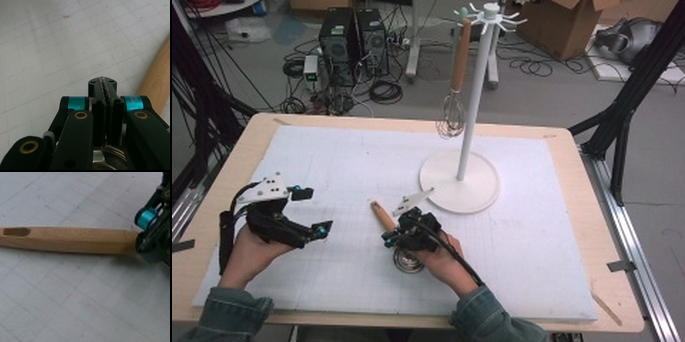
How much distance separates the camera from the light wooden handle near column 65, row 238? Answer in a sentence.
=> Its depth is about 24.9 cm.
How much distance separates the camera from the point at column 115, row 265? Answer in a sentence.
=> Its depth is about 26.2 cm.
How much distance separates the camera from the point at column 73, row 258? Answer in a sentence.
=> Its depth is about 25.7 cm.
